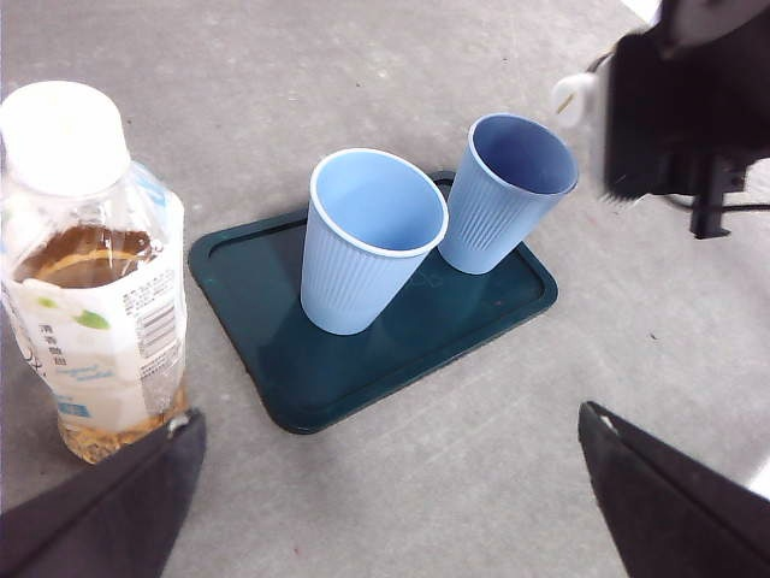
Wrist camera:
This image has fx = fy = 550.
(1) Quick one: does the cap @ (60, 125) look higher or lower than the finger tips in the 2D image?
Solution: higher
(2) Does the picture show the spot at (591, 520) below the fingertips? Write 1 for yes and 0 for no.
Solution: 1
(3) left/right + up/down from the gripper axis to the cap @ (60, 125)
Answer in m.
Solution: left by 0.093 m, up by 0.060 m
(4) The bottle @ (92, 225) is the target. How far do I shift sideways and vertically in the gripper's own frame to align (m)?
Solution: left by 0.095 m, up by 0.030 m
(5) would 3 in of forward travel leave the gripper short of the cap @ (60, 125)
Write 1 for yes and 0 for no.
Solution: 0
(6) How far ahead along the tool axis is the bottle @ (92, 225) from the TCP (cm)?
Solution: ~6.1 cm
